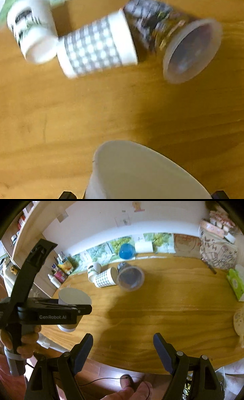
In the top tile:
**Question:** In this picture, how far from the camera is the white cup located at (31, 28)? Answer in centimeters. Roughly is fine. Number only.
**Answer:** 25

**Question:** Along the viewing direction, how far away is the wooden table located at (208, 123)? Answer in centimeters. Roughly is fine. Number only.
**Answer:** 24

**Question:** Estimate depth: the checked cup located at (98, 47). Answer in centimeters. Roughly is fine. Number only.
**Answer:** 23

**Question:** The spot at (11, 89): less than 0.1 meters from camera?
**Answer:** no

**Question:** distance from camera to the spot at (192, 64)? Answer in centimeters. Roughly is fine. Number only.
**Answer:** 26

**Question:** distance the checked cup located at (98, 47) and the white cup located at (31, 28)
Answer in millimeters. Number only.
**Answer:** 107

